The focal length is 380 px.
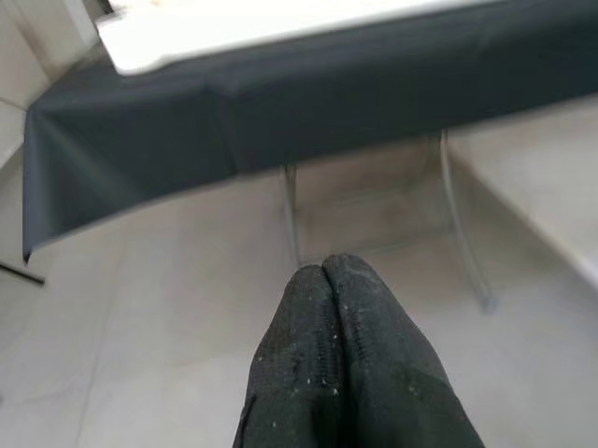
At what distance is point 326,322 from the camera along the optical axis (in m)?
0.071

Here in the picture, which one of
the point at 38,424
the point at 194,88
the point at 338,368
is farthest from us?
the point at 38,424

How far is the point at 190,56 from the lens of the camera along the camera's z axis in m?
0.351

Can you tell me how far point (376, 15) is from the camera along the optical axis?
14.31 inches

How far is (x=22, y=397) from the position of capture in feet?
3.012

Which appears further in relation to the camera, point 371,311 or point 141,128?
point 141,128

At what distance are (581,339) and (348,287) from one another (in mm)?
977

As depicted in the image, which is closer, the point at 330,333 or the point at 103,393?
the point at 330,333

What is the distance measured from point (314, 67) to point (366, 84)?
0.162 ft

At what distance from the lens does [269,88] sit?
0.332 metres

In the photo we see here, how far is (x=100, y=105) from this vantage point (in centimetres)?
32.5

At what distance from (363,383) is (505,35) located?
0.366 m

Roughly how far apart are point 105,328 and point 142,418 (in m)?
0.318

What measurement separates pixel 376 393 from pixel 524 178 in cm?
107.1

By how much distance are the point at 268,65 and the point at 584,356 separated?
883 millimetres

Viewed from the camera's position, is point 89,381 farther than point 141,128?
Yes

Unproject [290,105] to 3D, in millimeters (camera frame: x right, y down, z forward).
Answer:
(-12, -106, 342)

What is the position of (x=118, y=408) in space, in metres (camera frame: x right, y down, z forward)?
(-0.421, 0.417, 0.864)

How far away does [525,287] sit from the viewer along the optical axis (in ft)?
3.026

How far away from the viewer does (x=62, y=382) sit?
36.78 inches

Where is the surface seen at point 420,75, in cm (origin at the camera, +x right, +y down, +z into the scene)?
(10.3, -13.3, 34.0)

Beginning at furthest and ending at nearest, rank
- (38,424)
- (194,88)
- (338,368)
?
(38,424) → (194,88) → (338,368)

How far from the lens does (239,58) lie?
33.6 centimetres
